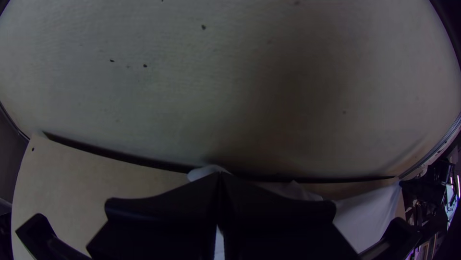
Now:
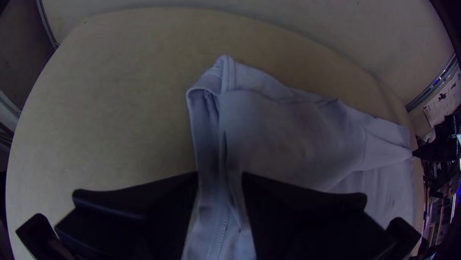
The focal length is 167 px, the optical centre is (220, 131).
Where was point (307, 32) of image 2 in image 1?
[308, 172]
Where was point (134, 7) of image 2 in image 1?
[83, 140]
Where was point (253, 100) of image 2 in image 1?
out of view
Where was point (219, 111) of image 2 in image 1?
out of view
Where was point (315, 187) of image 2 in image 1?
out of view
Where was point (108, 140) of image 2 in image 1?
out of view
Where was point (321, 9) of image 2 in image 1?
[336, 152]
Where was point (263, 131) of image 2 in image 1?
out of view
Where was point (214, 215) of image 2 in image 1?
out of view
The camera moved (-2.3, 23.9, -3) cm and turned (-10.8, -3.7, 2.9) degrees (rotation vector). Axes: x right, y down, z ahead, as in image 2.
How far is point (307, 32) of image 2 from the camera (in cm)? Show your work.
Match in image 1: (308, 172)
Lens distortion: too large to triangulate
Estimated depth ≈ 28.7 cm
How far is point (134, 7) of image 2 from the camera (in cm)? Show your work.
Match in image 1: (83, 140)
Lens distortion: too large to triangulate
Estimated depth ≈ 23.4 cm
